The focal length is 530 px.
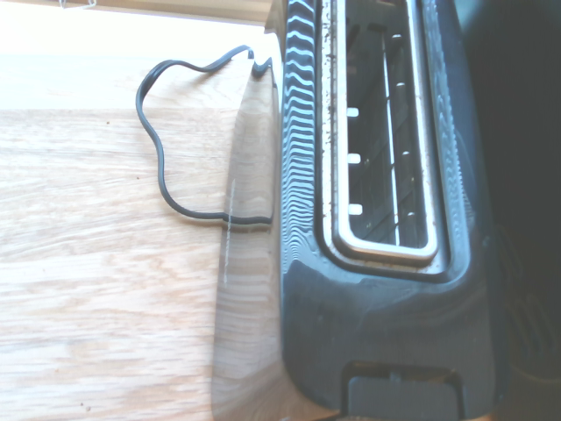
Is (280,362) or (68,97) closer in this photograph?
(280,362)

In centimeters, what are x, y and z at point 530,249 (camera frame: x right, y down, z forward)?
(12.6, 2.2, 27.1)

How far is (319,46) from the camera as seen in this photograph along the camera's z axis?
0.715 feet

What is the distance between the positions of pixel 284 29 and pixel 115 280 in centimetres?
16.9

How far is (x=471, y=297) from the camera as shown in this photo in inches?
7.18

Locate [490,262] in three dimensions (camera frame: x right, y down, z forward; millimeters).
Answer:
(75, 20, 192)

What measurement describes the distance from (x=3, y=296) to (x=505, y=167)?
10.76 inches

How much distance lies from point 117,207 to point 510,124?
0.225 m

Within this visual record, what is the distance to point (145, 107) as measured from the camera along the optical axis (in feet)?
1.160

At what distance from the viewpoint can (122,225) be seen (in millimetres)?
314

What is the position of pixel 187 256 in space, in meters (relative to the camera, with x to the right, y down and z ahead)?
(-0.056, 0.030, 0.316)

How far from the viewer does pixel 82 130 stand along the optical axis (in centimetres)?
33.5

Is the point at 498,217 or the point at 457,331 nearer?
the point at 457,331

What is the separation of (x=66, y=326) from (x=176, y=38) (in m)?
0.214

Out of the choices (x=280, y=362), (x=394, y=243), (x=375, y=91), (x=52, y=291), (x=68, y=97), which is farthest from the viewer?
(x=68, y=97)

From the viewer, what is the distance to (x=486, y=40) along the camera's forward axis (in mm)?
290

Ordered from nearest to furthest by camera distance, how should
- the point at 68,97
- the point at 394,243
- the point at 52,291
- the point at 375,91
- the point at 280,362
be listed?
1. the point at 280,362
2. the point at 394,243
3. the point at 375,91
4. the point at 52,291
5. the point at 68,97

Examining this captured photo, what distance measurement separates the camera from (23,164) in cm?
31.6

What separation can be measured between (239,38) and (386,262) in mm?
271

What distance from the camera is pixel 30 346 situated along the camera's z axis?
27.4 cm

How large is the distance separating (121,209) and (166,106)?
0.081 meters

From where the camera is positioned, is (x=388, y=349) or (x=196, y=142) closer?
(x=388, y=349)

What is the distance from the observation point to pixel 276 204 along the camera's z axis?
18.7 centimetres
